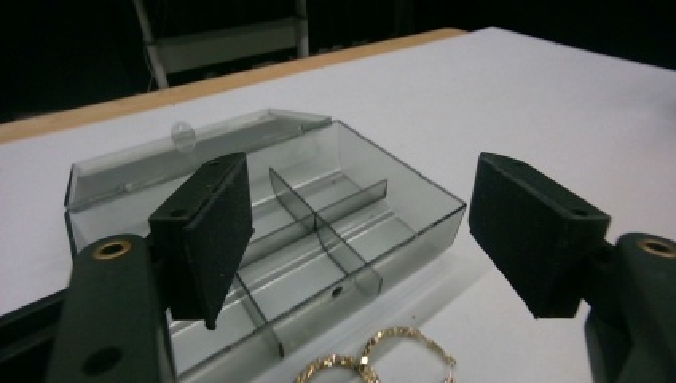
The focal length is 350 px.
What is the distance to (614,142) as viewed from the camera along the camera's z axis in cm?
33.6

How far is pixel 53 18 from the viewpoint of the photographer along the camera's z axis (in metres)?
1.21

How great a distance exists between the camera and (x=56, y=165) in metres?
0.30

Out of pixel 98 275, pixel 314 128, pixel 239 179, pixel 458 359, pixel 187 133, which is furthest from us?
pixel 187 133

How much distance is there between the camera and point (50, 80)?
1.27 m

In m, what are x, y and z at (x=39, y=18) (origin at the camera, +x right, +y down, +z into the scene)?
(-1.023, -0.594, 1.181)

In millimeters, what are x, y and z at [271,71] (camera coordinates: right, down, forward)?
(-97, -180, 517)

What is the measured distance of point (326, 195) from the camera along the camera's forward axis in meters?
0.27

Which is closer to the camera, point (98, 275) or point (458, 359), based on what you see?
point (98, 275)

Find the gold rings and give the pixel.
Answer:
(375, 361)

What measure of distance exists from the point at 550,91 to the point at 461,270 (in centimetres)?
34.7

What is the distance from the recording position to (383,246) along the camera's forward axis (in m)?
0.22

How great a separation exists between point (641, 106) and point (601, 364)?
479mm

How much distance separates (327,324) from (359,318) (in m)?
0.02

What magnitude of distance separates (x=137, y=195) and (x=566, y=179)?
1.061 feet

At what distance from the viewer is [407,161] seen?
1.004 feet

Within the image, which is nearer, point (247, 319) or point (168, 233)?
point (168, 233)

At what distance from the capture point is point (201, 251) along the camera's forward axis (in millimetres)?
76
